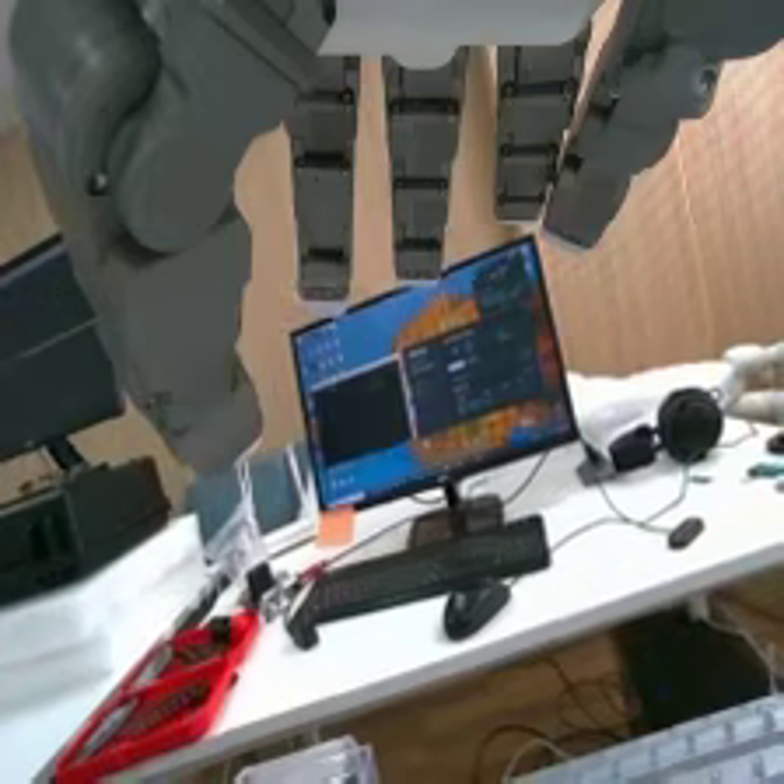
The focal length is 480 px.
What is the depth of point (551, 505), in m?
0.931
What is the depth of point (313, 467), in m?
1.036
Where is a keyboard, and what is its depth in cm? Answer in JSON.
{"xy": [418, 575], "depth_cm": 81.0}
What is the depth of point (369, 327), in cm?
102.7
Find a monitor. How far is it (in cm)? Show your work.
Pixel: (435, 376)
Edge pixels: (305, 418), (555, 337)
Span in the image = sqrt((555 - 305)**2 + (418 - 337)**2) = 263 px
Actual span ~ 53.4 cm
Depth = focal length * actual span / span in the image = 480 * 53.4 / 263 = 97.5 cm
